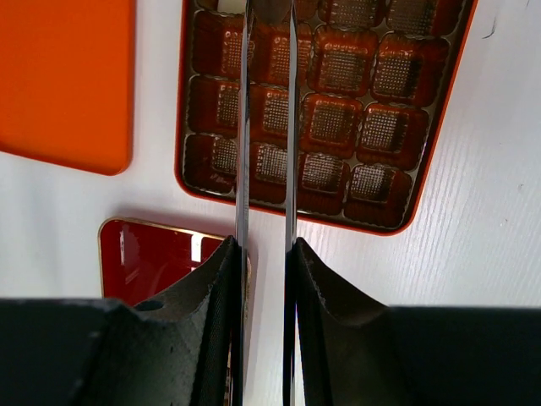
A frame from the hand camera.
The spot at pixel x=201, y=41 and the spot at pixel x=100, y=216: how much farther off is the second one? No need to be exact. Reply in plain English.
12 cm farther.

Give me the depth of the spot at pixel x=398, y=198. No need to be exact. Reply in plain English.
The spot at pixel x=398, y=198 sits about 26 cm away.

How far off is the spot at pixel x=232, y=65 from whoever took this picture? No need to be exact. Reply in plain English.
Around 26 cm.

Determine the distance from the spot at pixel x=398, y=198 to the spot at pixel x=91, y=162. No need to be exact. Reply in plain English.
That's roughly 30 cm.

